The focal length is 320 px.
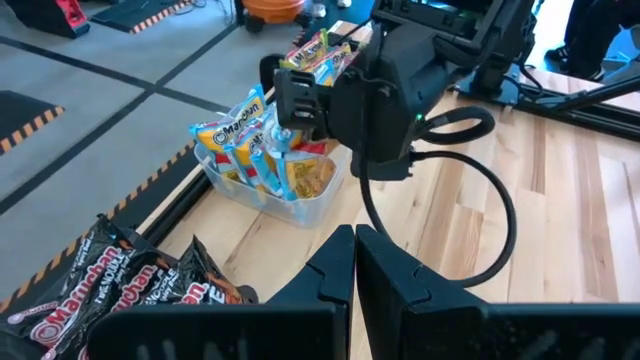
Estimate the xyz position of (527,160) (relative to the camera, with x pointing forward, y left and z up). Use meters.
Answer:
(0.585, -0.373, 0.042)

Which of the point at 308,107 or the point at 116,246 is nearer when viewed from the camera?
the point at 308,107

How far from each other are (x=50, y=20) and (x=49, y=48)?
247 millimetres

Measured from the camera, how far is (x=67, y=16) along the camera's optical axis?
234.7 cm

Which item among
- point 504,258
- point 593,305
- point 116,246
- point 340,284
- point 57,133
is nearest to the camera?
point 593,305

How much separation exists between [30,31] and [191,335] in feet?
11.55

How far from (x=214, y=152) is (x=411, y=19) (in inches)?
12.72

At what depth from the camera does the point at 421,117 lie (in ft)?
0.68

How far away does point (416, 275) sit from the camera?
0.07m

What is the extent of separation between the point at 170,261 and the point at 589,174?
68.2 cm

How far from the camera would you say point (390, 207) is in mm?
504

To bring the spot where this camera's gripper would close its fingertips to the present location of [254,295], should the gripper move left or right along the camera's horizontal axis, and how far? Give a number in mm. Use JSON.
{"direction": "left", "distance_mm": 80}

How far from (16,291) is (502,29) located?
5.556ft

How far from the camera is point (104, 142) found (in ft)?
5.71

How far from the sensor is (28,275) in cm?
124.7

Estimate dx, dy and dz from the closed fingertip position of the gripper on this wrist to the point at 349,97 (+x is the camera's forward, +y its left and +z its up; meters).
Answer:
(0.115, -0.008, 0.079)

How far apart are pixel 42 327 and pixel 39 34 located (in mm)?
3178

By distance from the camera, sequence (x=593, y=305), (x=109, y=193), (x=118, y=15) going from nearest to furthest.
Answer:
(x=593, y=305), (x=109, y=193), (x=118, y=15)

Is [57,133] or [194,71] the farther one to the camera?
[194,71]

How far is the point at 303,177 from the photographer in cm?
43.6

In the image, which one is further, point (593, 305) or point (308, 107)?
point (308, 107)

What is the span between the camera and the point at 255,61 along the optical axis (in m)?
2.33

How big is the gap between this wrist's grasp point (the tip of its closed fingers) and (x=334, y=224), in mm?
372

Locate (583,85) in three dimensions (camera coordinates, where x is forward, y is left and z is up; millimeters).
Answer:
(737, -600, 225)

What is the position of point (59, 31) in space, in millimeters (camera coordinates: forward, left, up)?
(2448, 2012, 1161)

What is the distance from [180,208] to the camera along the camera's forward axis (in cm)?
47.1

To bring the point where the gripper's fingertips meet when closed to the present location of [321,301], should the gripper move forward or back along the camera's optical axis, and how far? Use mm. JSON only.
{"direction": "back", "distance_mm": 50}
